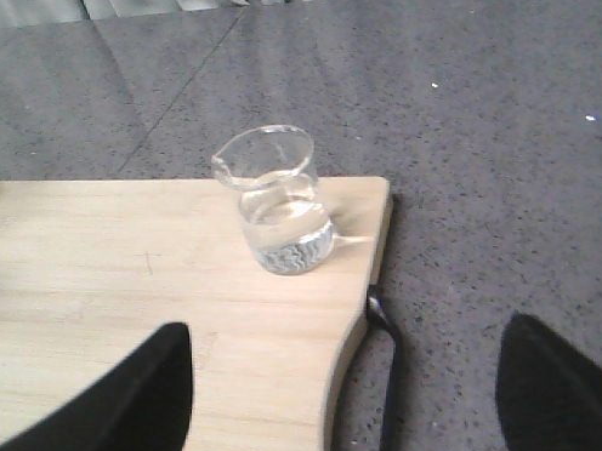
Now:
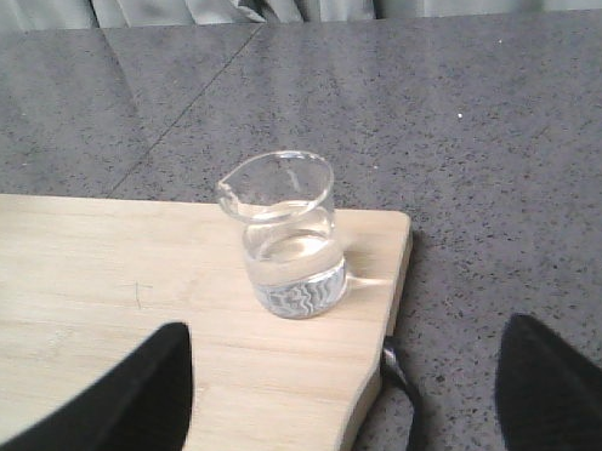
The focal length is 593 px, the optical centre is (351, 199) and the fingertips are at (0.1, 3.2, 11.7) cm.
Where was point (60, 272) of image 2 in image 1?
[77, 247]
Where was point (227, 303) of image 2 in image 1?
[228, 265]
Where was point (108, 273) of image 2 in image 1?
[121, 245]
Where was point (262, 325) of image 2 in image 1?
[260, 281]
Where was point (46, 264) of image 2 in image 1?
[65, 241]
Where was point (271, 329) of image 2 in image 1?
[268, 284]
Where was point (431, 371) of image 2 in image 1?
[411, 313]
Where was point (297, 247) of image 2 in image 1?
[286, 210]
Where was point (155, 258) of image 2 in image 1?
[162, 230]
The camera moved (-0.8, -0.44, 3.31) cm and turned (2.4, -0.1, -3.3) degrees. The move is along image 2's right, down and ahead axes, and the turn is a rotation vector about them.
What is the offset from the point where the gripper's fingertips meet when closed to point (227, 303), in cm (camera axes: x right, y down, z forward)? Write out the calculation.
In image 1: (228, 265)
Lens distortion: small
Corrected for the turn = (228, 265) rotated by (-2.4, 0.1, 3.3) degrees = (224, 283)
Disparity in y = 283 - 303 = -20 px
Pixels from centre = 283 - 199 = 84 px
Depth = (focal length · move down - pixels from centre · move ahead) / disparity = (593 · (-0.44) - 84 · 3.31) / (-20) = (-260.92 - 278.04) / (-20) = -538.96 / (-20) = 26.9 cm
Right of the camera = (x - centre x) · depth / focal length = (227 - 351) · 26.9 / 593 = -5.6 cm
Down from the camera = (y - centre y) · depth / focal length = (303 - 199) · 26.9 / 593 = 4.7 cm
From the fingertips = (right, down, depth) - fingertips = (-5.6, 4.7, 26.9) - (0.1, 3.2, 11.7) = (-5.7, 1.5, 15.2) cm
Between the fingers? no
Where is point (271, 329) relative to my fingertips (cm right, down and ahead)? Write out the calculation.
In image 1: (268, 284)
Lens distortion: small
Corrected for the turn = (268, 284) rotated by (-2.4, 0.1, 3.3) degrees = (263, 305)
Disparity in y = 305 - 329 = -24 px
Pixels from centre = 305 - 199 = 106 px
Depth = (focal length · move down - pixels from centre · move ahead) / disparity = (593 · (-0.44) - 106 · 3.31) / (-24) = (-260.92 - 350.86) / (-24) = -611.78 / (-24) = 25.5 cm
Right of the camera = (x - centre x) · depth / focal length = (271 - 351) · 25.5 / 593 = -3.4 cm
Down from the camera = (y - centre y) · depth / focal length = (329 - 199) · 25.5 / 593 = 5.6 cm
From the fingertips = (right, down, depth) - fingertips = (-3.4, 5.6, 25.5) - (0.1, 3.2, 11.7) = (-3.5, 2.4, 13.8) cm
Between the fingers? no
